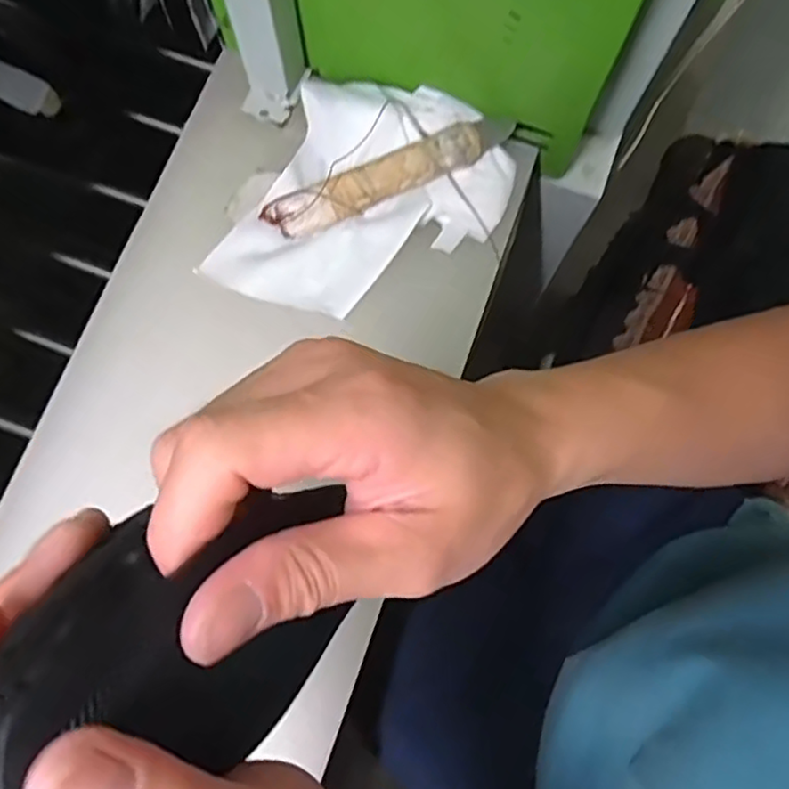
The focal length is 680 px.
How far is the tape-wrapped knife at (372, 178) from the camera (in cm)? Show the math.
Edges: (272, 225), (515, 124)
Real size across the view ≈ 17.6 cm
Apparent size = √((515 - 272)² + (225 - 124)²) = 263 px
Distance = focal length · real size / apparent size = 680 · 17.6 / 263 = 45.5 cm
